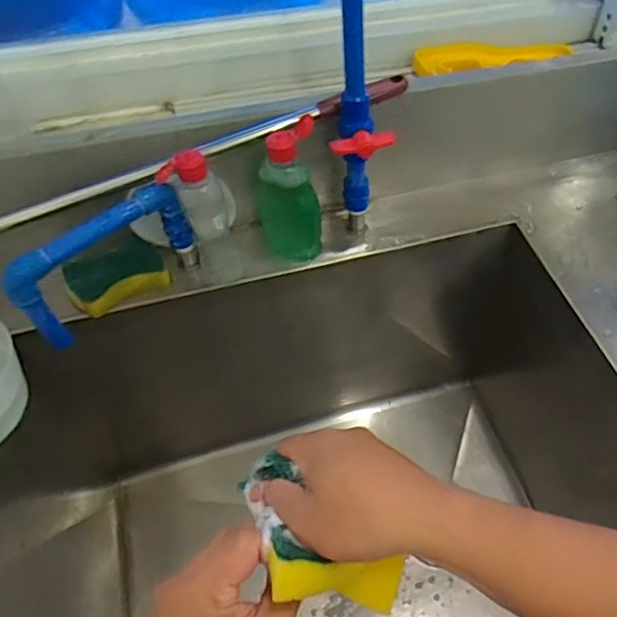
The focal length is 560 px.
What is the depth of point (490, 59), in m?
0.67
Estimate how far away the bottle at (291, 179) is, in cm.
60.8
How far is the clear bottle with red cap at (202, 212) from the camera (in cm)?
58.7
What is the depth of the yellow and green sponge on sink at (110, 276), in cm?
61.8
